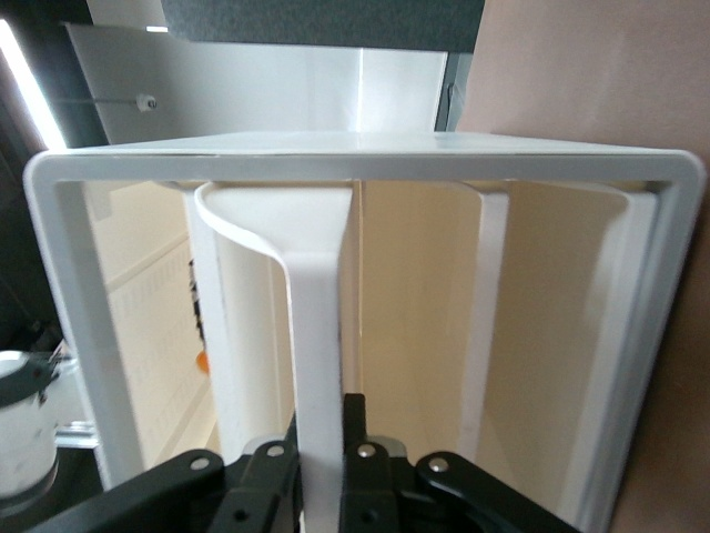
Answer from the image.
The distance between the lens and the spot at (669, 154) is 18 cm.
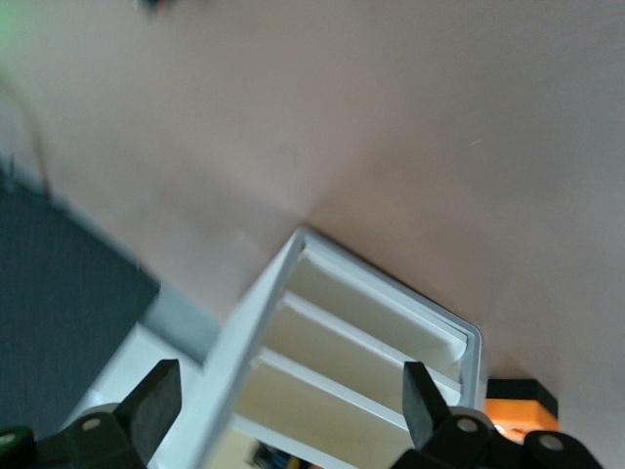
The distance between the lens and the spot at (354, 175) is 37 cm.
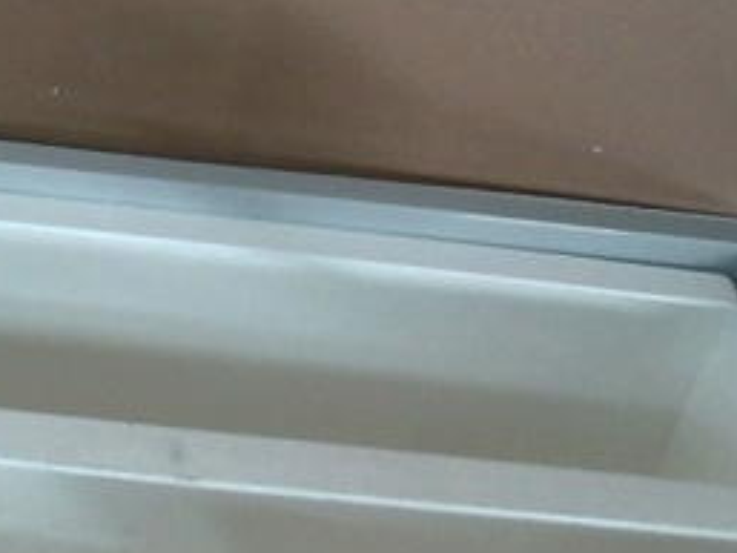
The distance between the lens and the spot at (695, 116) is 25 cm.
